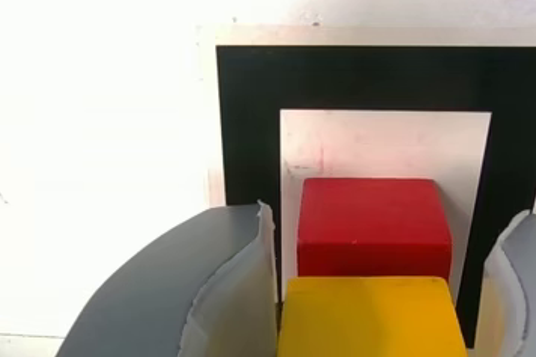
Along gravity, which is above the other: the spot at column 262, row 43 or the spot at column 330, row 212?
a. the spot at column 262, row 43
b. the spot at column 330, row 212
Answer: b
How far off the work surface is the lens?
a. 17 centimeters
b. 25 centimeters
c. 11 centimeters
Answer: a
